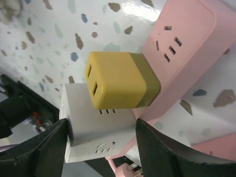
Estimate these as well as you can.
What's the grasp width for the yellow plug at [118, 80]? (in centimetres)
Close to 5.2 cm.
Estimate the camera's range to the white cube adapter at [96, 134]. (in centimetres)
I'd say 13.4 cm.
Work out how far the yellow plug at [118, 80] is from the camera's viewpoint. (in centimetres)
11.1 cm or so.
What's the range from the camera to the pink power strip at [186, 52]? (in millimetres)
101 mm from the camera.
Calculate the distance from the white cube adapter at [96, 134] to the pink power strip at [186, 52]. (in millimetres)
Estimated: 85 mm.
